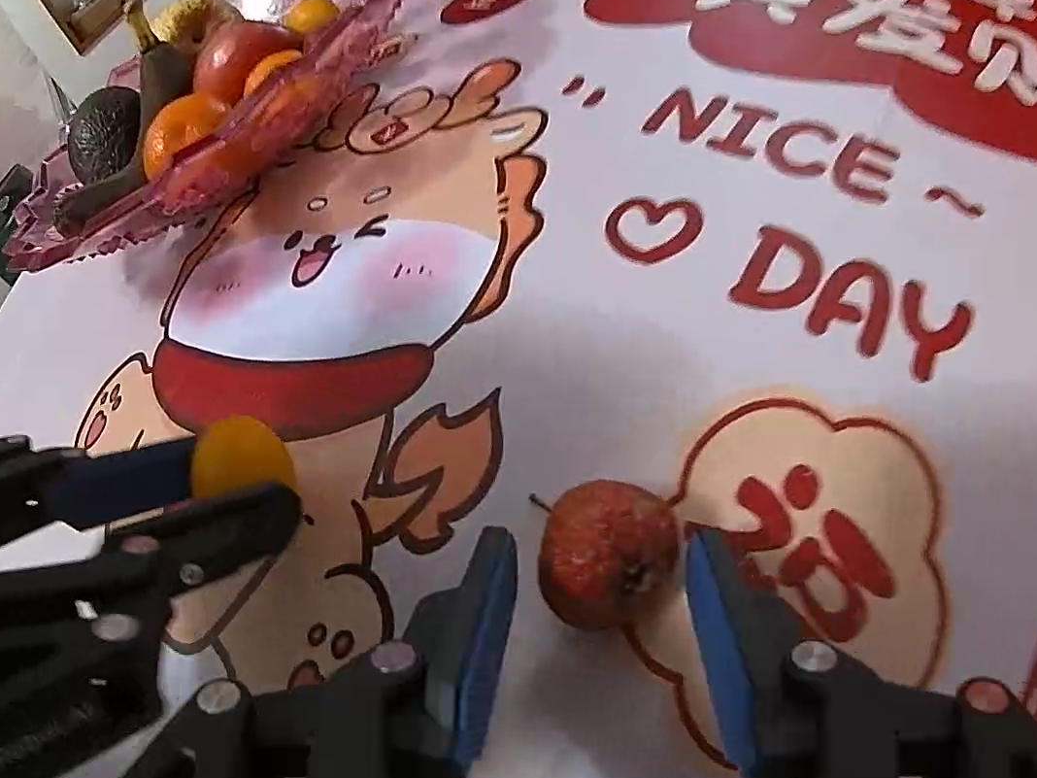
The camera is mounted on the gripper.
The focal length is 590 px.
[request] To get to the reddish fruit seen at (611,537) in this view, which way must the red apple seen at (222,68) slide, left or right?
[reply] right
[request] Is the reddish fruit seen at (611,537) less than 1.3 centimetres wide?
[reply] no
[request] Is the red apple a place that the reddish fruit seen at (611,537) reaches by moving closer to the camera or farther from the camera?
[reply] farther
